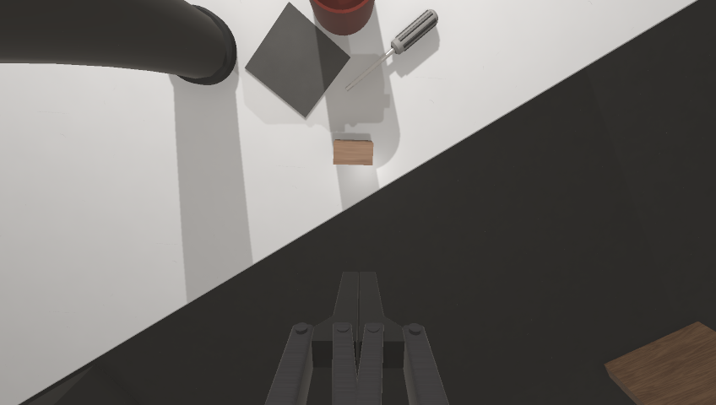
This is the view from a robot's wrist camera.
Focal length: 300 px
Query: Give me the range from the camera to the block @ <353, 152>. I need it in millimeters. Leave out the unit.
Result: 389
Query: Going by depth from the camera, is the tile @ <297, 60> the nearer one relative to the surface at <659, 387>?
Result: yes
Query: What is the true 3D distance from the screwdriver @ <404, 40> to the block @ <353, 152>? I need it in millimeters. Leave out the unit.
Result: 152
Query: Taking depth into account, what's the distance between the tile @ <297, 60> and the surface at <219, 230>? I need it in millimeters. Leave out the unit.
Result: 275
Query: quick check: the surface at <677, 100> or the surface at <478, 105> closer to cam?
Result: surface at <478, 105>
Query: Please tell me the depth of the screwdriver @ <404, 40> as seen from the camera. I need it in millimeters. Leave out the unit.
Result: 377
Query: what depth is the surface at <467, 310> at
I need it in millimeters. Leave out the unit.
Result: 1545
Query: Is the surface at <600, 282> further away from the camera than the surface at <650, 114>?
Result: yes
